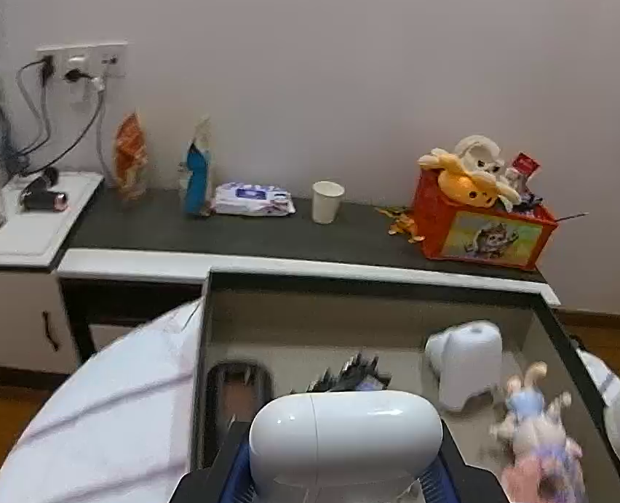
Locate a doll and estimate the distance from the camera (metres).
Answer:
(538, 431), 0.255 metres

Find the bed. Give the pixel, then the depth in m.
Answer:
(82,420), 0.255 m

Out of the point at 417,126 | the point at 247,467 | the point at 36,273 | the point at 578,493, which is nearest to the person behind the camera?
the point at 247,467

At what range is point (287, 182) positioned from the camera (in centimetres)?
117.7

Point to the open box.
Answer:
(600, 392)

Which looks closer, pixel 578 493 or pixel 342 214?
pixel 578 493

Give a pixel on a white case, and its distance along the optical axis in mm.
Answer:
[344, 447], 89 mm

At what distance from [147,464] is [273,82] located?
3.115ft

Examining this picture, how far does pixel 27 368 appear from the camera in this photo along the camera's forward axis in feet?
3.180

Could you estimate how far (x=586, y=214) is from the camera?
1288mm

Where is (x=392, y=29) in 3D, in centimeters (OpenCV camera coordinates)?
(18.5, -53.4, 96.3)

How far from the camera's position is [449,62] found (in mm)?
1013

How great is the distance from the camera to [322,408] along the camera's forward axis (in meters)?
0.094

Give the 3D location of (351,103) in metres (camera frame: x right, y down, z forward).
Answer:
(0.099, -0.369, 1.069)

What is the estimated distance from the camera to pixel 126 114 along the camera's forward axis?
3.353 feet

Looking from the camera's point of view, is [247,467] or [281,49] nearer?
[247,467]

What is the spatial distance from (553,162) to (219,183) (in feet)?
3.130

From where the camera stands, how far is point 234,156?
3.686ft

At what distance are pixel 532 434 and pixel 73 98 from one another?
1.140 metres

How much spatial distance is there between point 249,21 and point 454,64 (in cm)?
50.0

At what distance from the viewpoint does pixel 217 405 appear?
26.6 cm
